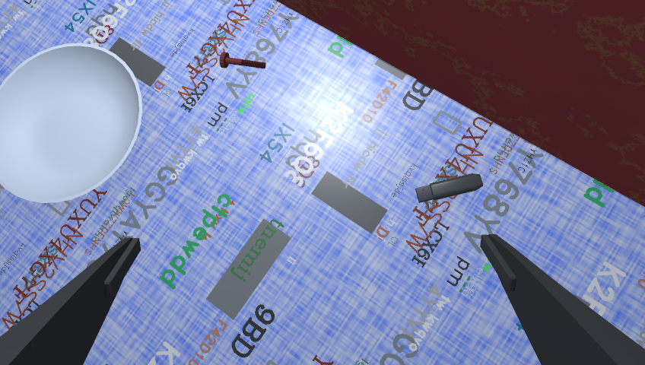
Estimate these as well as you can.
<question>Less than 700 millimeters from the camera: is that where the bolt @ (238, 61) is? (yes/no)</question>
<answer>Yes</answer>
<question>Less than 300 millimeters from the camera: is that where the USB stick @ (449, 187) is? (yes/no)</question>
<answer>No</answer>
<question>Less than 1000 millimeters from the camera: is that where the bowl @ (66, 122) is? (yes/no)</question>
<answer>Yes</answer>
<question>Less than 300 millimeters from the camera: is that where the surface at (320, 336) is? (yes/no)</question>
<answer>No</answer>
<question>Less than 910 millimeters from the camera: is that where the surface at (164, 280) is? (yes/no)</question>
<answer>Yes</answer>
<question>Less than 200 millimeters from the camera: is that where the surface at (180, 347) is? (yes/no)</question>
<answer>No</answer>
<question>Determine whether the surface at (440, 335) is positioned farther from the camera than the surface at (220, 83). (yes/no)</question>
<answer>No</answer>
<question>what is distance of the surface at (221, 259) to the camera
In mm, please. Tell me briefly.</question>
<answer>Somewhere near 456 millimeters.</answer>
